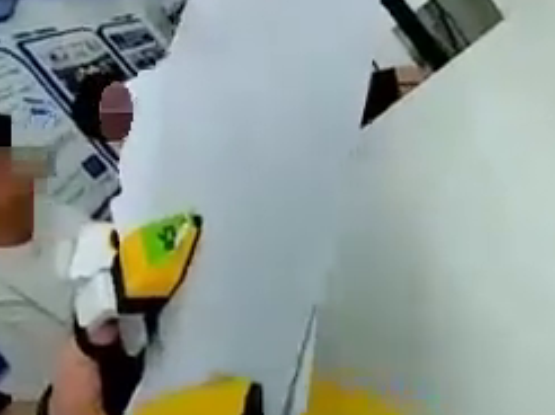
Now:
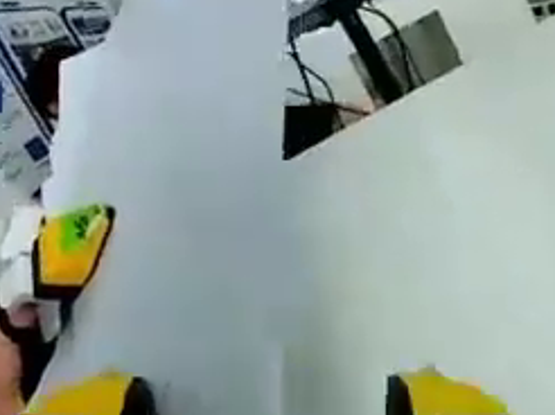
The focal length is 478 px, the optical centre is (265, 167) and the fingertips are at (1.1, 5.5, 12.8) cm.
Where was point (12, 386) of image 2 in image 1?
[94, 405]
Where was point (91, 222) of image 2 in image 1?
[178, 231]
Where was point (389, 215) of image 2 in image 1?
[449, 185]
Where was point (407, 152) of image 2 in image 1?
[455, 119]
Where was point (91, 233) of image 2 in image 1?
[180, 242]
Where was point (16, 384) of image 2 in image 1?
[98, 403]
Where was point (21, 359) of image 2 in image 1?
[100, 378]
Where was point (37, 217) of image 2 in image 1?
[107, 233]
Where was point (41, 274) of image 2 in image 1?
[125, 288]
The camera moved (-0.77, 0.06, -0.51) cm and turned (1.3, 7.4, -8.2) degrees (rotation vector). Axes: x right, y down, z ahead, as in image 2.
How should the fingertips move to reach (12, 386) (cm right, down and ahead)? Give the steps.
In image 1: (94, 405)
Lens distortion: too large to triangulate
Depth by eye ≈ 24.8 cm
Right of the camera ≈ -16.0 cm
Down from the camera ≈ 13.9 cm
From the fingertips = (right, down, depth) - fingertips = (-16.0, 13.9, 24.8) - (1.1, 5.5, 12.8) = (-17.1, 8.4, 12.0) cm
If I closed now, would that point be between the fingertips? no
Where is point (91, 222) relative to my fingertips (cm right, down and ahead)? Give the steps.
In image 1: (178, 231)
Lens distortion: too large to triangulate
Depth by eye ≈ 18.5 cm
Right of the camera ≈ -7.1 cm
Down from the camera ≈ 2.2 cm
From the fingertips = (right, down, depth) - fingertips = (-7.1, 2.2, 18.5) - (1.1, 5.5, 12.8) = (-8.2, -3.3, 5.7) cm
If I closed now, would that point be between the fingertips? no
